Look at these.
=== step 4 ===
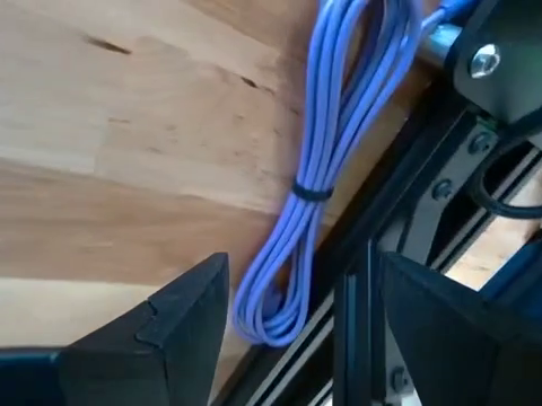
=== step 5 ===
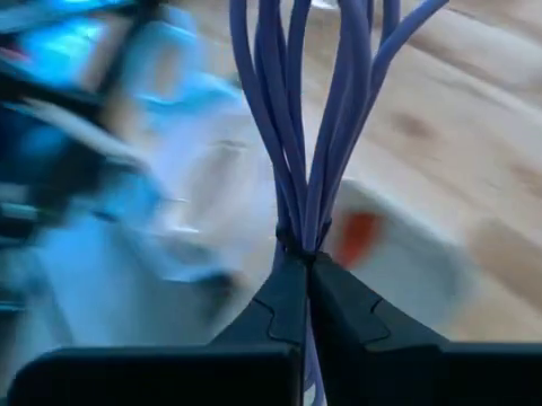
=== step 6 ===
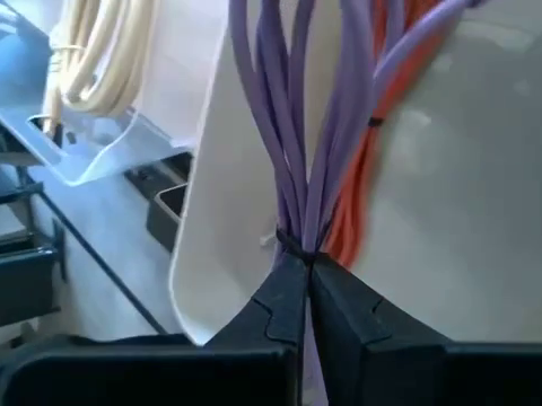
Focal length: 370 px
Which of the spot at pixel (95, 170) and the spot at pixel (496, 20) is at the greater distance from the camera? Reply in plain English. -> Between the spot at pixel (95, 170) and the spot at pixel (496, 20), the one lying at greater depth is the spot at pixel (95, 170).
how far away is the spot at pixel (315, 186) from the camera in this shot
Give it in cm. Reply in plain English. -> From the lens, the spot at pixel (315, 186) is about 10.5 centimeters away.
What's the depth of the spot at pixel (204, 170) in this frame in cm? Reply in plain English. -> As far as I can tell, the spot at pixel (204, 170) is 15.1 centimeters from the camera.
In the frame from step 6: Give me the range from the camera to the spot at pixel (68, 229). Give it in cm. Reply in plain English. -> In camera coordinates, the spot at pixel (68, 229) has a depth of 226.9 centimeters.
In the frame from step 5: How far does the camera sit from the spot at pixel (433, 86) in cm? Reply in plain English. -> The range from the camera to the spot at pixel (433, 86) is 34.9 centimeters.
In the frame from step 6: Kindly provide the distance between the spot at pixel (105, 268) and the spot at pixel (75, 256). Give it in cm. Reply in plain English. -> distance from the spot at pixel (105, 268) to the spot at pixel (75, 256) is roughly 34.0 centimeters
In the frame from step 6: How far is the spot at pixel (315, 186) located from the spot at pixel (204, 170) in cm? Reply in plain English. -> Measured in 3D, the distance from the spot at pixel (315, 186) to the spot at pixel (204, 170) is 6.1 centimeters.
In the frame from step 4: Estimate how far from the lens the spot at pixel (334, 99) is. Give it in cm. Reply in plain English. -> The distance from the camera to the spot at pixel (334, 99) is 12.5 centimeters.
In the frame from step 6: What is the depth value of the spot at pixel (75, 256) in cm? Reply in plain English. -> The spot at pixel (75, 256) appears at a camera distance of 229.8 centimeters.
